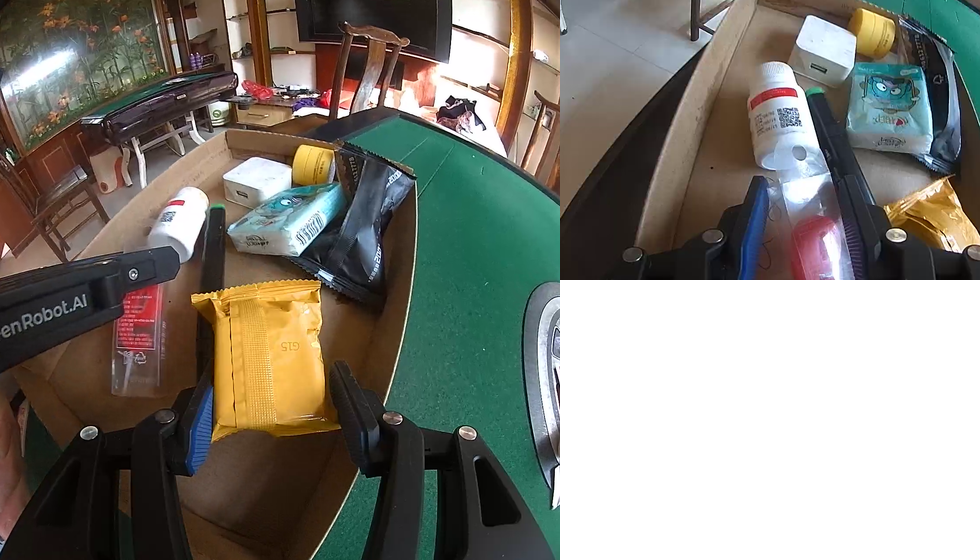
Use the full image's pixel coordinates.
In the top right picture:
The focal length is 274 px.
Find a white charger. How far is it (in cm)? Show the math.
Location: (823, 51)
Opposite edges: (795, 42), (853, 66)
Size in the image = sqrt((853 - 795)^2 + (66 - 42)^2) = 63 px
Real size: about 4.4 cm
Depth = focal length * real size / size in the image = 274 * 4.4 / 63 = 19.1 cm
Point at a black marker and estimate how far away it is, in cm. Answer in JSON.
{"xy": [834, 138], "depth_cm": 15.2}
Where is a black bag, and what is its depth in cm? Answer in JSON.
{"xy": [939, 90], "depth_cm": 18.3}
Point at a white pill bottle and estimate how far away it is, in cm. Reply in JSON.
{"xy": [777, 114], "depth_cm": 13.5}
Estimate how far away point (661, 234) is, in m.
0.102
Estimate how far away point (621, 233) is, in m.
0.114
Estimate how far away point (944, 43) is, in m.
0.217
